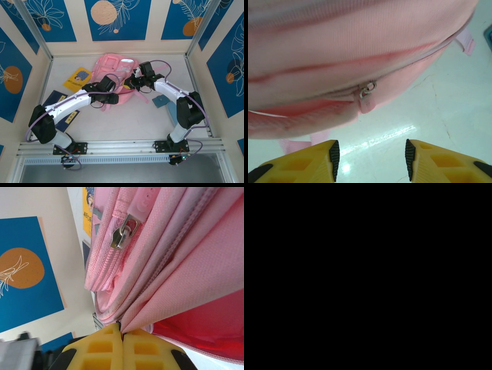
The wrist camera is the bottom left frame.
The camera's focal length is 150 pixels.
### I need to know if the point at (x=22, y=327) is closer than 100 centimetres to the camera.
Yes

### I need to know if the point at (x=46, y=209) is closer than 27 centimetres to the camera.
No

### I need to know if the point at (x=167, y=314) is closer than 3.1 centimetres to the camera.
No

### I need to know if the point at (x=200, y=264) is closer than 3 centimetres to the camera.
No

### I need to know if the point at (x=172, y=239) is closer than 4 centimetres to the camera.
No

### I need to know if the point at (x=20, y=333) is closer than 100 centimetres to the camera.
Yes

